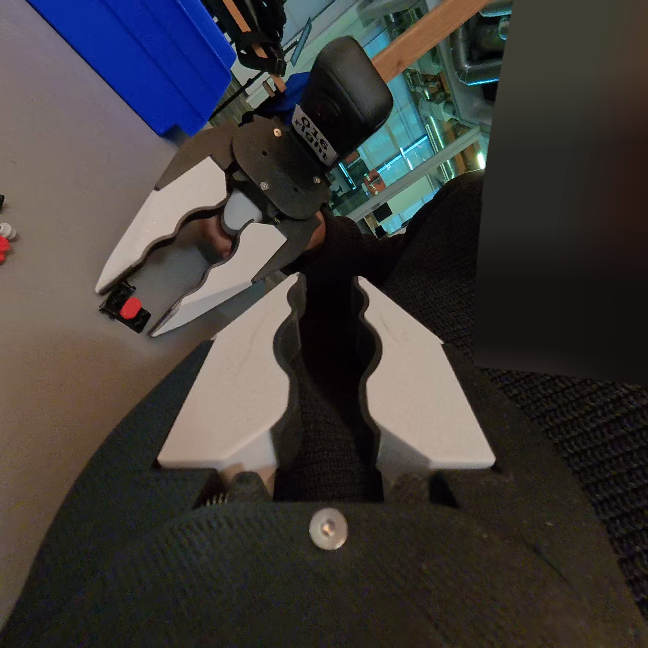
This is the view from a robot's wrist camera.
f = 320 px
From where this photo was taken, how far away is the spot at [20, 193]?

16.8 centimeters

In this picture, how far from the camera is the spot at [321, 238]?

33.0 centimeters

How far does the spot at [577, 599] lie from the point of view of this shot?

4.4 centimeters

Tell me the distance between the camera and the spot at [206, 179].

19.3 centimeters

